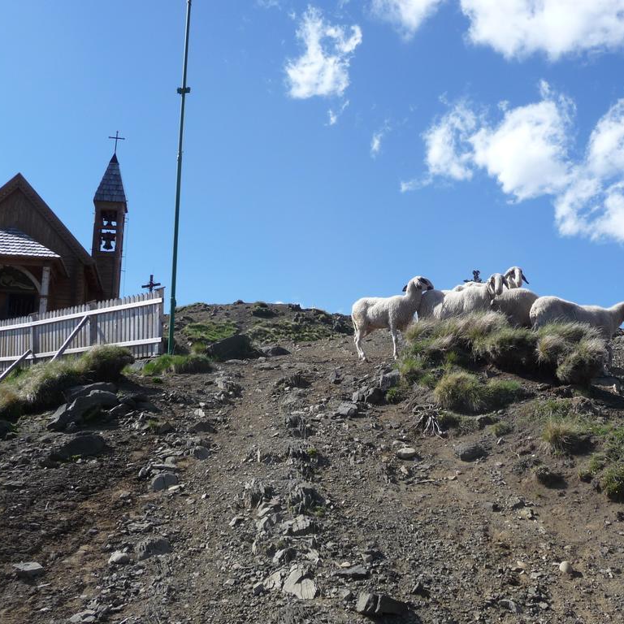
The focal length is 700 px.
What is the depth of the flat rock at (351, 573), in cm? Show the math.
Endpoints: (334, 574), (368, 571)
True size ≈ 34.6 cm
Size in the image = √((368 - 334)² + (574 - 571)²) = 34 px
Depth = focal length · true size / size in the image = 700 · 34.6 / 34 = 712.4 cm
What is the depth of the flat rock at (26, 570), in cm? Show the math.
Endpoints: (13, 569), (44, 569)
True size ≈ 32.1 cm
Size in the image = 44 - 13 = 31 px
Depth = focal length · true size / size in the image = 700 · 32.1 / 31 = 724.8 cm
